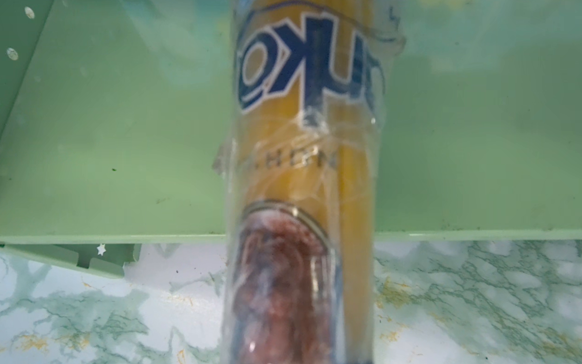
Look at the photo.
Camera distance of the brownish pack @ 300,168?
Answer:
Approx. 6cm
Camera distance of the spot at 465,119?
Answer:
Approx. 15cm
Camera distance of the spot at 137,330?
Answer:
Approx. 23cm
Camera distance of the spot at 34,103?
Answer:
Approx. 17cm
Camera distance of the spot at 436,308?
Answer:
Approx. 23cm
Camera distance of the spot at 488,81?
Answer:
Approx. 16cm
